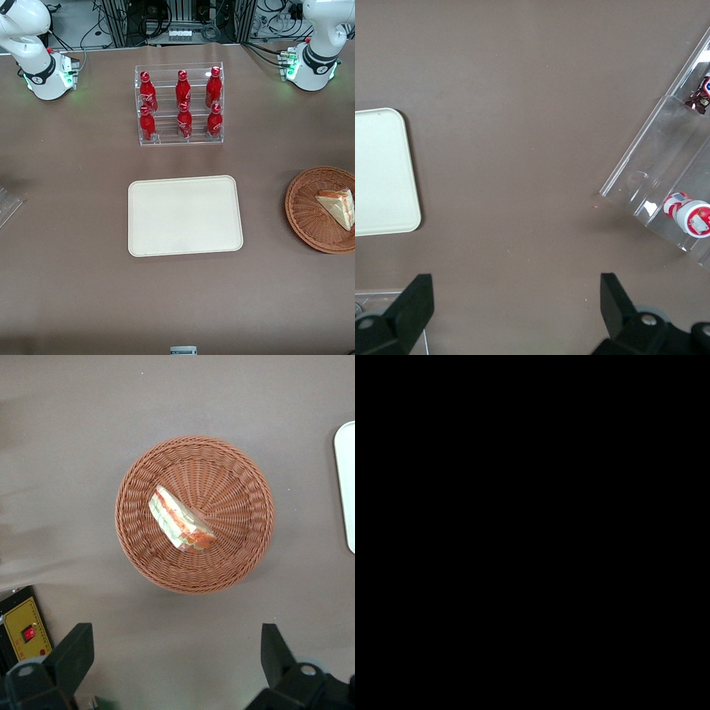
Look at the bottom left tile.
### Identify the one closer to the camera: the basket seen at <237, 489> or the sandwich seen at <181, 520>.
The sandwich

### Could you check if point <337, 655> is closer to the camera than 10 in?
No

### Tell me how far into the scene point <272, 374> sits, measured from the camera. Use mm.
522 mm

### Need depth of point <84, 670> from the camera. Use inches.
5.6 in

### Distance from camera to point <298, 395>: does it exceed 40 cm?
Yes

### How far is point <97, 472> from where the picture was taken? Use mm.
587 mm

